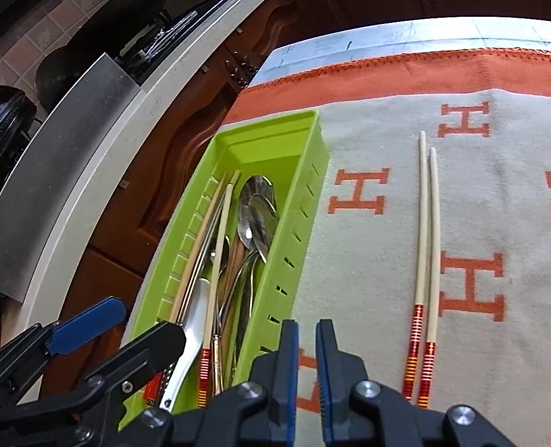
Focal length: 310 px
Prompt: Tell me the distance from the camera to point (x=133, y=57). In inches, please.
Response: About 19 inches

Prompt: How far does the camera sit from point (x=391, y=395), in inches?
Response: About 3 inches

Prompt: Camera-wise, point (x=368, y=443) or point (x=477, y=101), which is closer?
Response: Point (x=368, y=443)

Prompt: Nearer to camera: point (x=175, y=202), or point (x=327, y=400)?
Response: Point (x=327, y=400)

Prompt: Can you tell how far point (x=284, y=386) is from the camera, in inches?
Response: About 3 inches

